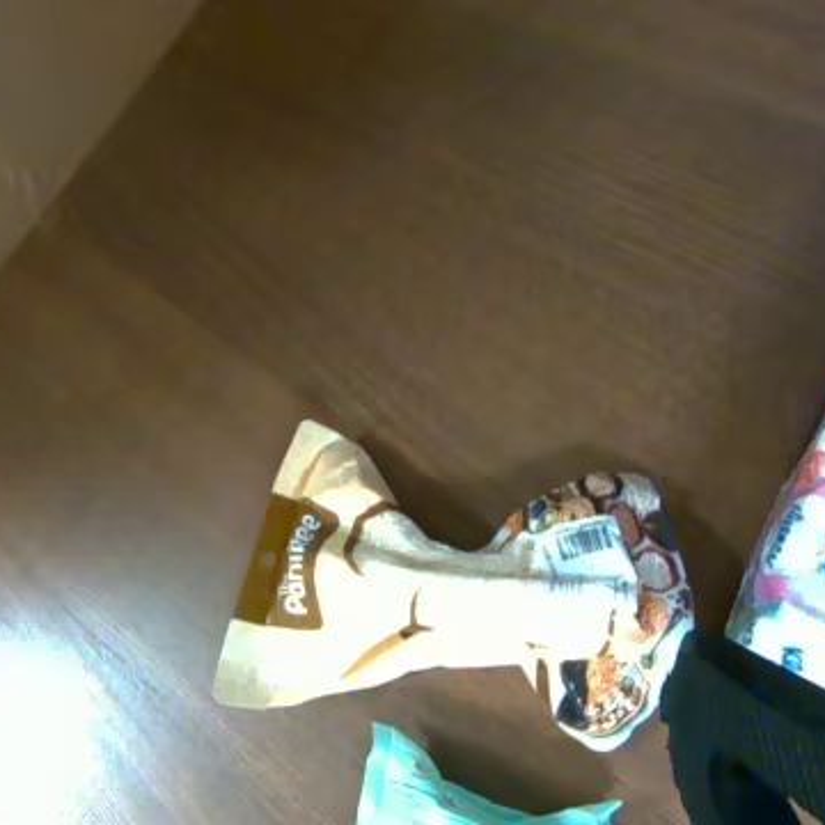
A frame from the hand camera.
1. how far to the tan snack bag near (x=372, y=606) from the fingertips
(in m) Format: JSON
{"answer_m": 0.274}
2. Right or left: which way to slide the gripper toward the teal packet? Format: JSON
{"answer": "right"}
3. wrist view, fingers at the teal packet, up or down? Format: JSON
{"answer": "down"}
4. From where this photo was taken, how far away is the teal packet (m)? Format: JSON
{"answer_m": 0.336}
